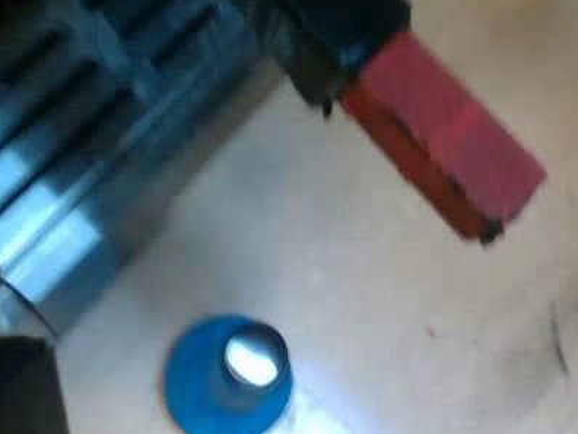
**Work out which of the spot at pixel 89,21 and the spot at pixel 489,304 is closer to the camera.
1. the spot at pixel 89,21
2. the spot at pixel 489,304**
1.

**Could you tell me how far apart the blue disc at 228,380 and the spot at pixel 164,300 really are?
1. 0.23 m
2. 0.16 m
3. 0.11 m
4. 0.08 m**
4.

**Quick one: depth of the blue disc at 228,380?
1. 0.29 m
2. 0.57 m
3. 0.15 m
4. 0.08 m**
1.

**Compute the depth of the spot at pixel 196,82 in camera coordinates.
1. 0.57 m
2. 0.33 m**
2.

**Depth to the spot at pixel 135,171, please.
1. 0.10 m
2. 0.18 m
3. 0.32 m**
3.

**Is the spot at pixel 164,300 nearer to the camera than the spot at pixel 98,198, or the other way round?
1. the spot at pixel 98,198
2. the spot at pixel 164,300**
1.

